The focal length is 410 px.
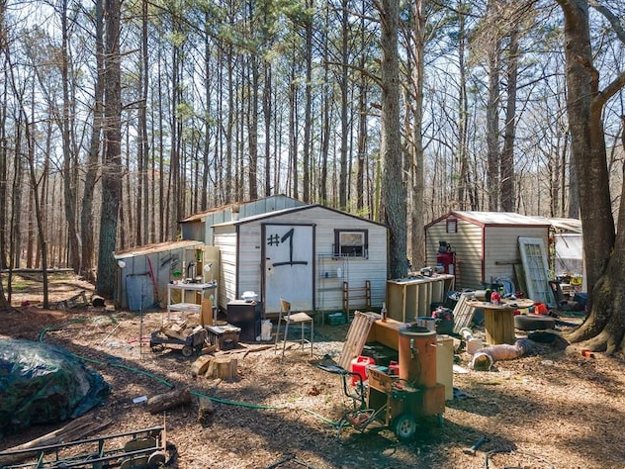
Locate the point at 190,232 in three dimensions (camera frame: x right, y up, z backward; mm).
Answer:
(-4718, 95, -15848)

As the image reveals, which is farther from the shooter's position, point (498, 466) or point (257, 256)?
point (257, 256)

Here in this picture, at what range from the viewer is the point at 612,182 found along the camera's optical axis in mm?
26008

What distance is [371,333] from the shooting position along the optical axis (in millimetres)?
5986

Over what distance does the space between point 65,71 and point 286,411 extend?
1428cm

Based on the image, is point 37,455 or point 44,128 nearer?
point 37,455

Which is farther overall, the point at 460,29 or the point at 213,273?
the point at 460,29

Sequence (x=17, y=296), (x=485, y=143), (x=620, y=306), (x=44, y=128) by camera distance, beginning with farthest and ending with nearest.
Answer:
(x=485, y=143) > (x=44, y=128) > (x=17, y=296) > (x=620, y=306)

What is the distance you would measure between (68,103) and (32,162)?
7.29 feet

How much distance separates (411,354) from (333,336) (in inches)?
168

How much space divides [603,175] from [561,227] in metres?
6.81

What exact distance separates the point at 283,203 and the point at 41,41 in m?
7.80

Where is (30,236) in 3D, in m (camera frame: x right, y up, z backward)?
(-15.12, -0.13, -21.99)

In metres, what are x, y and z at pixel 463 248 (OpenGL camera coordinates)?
(4.65, -0.44, -12.61)

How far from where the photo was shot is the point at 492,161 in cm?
1685

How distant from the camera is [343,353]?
599 cm

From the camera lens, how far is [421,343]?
3829 millimetres

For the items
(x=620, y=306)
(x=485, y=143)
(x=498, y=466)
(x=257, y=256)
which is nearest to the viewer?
(x=498, y=466)

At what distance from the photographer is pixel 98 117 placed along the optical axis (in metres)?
10.9

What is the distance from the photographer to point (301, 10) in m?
14.9

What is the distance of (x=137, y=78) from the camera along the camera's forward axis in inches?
770

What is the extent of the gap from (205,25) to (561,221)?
15441 mm

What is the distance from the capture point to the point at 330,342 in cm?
753
